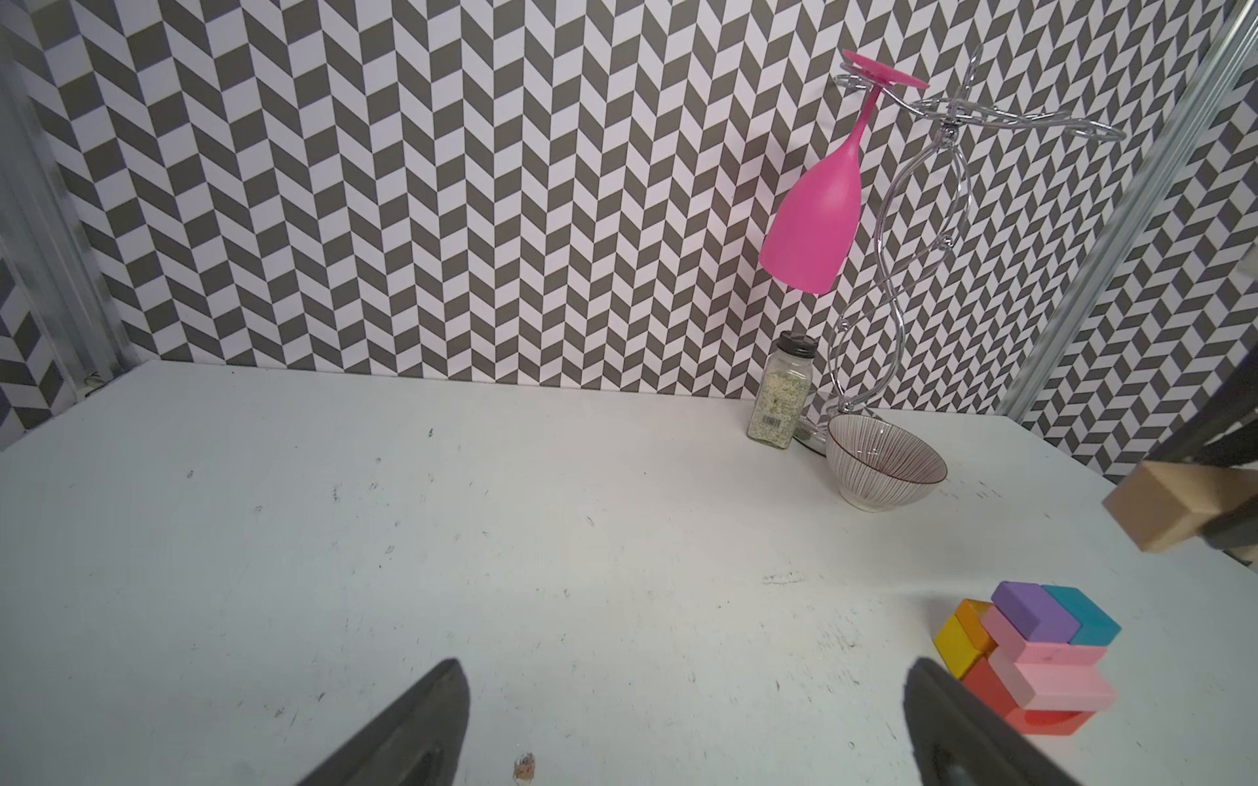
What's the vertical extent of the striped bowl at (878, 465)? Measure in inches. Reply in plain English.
It's 2.3 in tall.
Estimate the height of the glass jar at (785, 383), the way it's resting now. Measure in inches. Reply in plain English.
It stands 4.4 in high.
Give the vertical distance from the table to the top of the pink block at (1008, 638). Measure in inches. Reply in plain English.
It reaches 2.3 in.
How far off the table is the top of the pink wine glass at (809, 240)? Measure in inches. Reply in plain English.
It reaches 10.5 in.
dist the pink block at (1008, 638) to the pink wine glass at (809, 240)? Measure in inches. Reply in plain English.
13.1 in
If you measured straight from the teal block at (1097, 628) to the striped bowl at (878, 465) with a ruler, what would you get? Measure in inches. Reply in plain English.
About 9.2 in apart.
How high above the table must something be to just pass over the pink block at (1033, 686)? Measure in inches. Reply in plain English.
Its top is 1.8 in up.
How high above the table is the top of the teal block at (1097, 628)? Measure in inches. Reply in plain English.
Its top is 3.0 in up.
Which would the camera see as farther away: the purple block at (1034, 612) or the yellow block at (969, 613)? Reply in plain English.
Probably the yellow block.
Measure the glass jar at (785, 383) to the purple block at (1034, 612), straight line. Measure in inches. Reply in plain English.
roughly 10.8 in
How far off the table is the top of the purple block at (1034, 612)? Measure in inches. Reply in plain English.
Its top is 3.0 in up.
